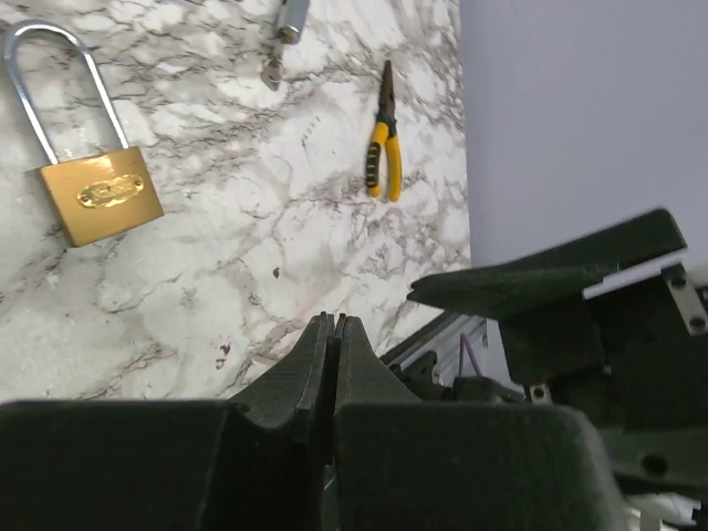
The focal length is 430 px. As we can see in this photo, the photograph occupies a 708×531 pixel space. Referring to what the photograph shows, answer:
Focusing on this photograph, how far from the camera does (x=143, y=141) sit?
10.92 inches

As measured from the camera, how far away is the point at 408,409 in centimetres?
3.4

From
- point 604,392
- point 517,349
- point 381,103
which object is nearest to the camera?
point 604,392

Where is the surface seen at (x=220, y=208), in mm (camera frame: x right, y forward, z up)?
(-104, 329, 47)

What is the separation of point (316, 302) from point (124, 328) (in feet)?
0.61

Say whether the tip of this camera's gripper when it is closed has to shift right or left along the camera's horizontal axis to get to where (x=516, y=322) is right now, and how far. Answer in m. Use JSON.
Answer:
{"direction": "right", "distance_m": 0.092}

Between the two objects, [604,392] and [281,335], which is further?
[281,335]

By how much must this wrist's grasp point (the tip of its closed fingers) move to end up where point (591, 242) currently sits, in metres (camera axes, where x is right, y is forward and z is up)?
(0.118, 0.056, 0.032)

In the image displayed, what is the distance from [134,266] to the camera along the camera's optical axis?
0.909ft

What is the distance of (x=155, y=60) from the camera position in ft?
0.92

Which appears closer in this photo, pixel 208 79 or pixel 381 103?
pixel 208 79

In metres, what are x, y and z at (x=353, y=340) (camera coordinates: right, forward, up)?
(-0.001, 0.114, -0.018)

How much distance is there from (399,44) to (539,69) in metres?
0.25

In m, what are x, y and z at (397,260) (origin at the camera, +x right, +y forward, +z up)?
(0.050, 0.548, 0.013)

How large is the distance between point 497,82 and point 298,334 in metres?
0.53

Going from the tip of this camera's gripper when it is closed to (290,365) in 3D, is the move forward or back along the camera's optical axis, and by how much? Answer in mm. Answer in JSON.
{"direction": "back", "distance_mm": 53}

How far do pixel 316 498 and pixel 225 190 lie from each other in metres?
0.29

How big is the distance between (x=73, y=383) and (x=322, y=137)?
290 mm

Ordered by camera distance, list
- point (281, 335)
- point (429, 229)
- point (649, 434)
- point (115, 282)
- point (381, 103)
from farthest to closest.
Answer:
point (429, 229) → point (381, 103) → point (281, 335) → point (115, 282) → point (649, 434)

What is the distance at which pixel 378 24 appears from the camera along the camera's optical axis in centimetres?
49.2

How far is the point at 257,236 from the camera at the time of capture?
0.36m

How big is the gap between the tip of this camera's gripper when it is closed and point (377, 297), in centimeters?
36.8

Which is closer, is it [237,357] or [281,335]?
[237,357]

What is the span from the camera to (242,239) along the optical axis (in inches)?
13.70

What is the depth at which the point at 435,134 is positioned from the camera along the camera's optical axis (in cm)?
62.2

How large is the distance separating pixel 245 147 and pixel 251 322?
14.1 centimetres

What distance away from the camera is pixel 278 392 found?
0.08m
